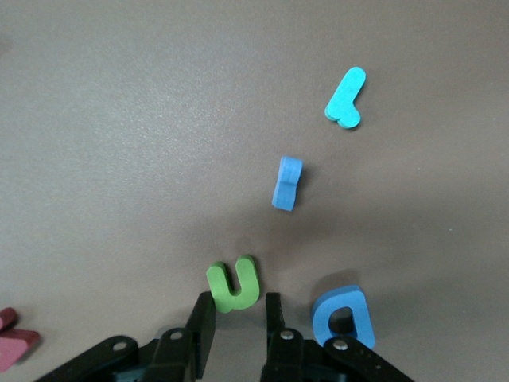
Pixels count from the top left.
What's the straight-line gap from fingertip to the small blue letter? Reply in plain English.
Answer: The distance from the fingertips to the small blue letter is 3.0 in.
